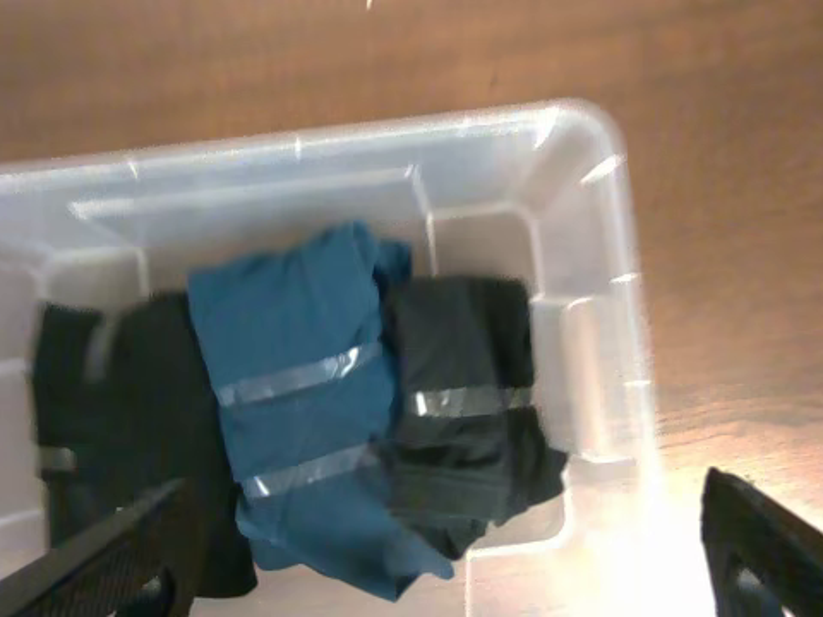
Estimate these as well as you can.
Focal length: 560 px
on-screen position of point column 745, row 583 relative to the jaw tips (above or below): below
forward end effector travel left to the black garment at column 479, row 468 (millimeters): 177
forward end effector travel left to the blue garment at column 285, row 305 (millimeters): 214
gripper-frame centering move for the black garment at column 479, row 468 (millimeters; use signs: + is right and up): 26, -144
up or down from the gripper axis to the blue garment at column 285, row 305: down
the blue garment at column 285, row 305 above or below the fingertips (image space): above
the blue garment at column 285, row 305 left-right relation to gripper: left
